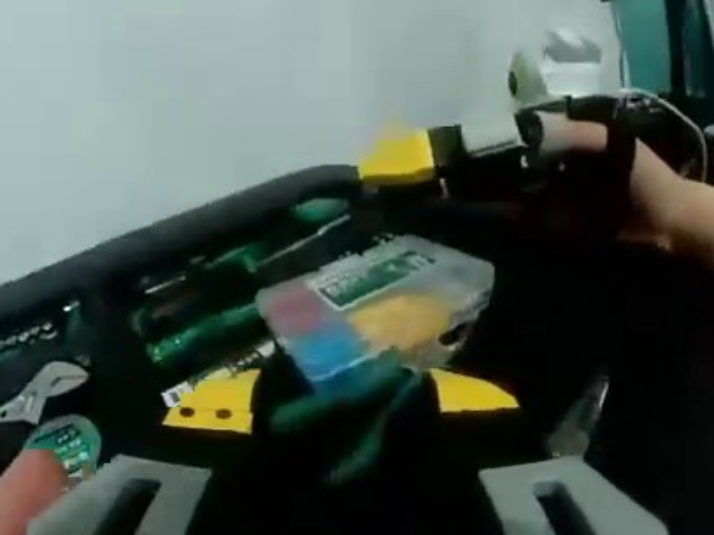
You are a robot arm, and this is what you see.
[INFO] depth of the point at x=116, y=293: 10 inches
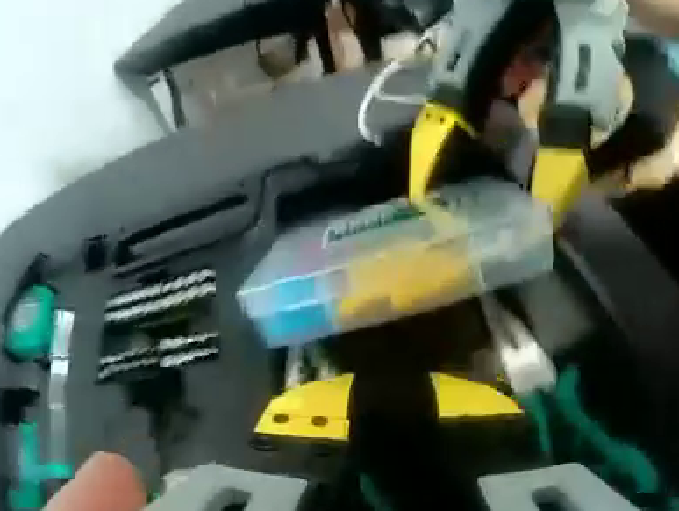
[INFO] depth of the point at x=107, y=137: 32 inches
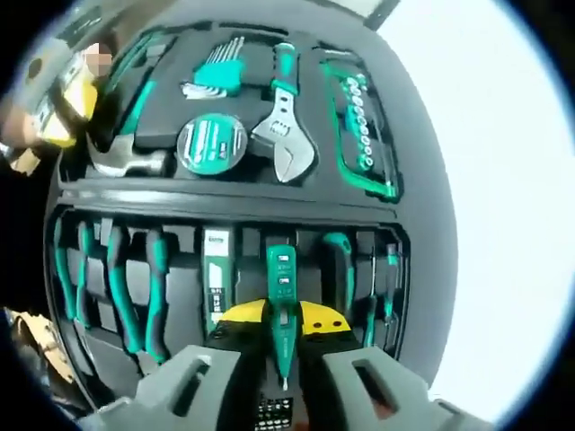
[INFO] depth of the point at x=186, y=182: 5 inches
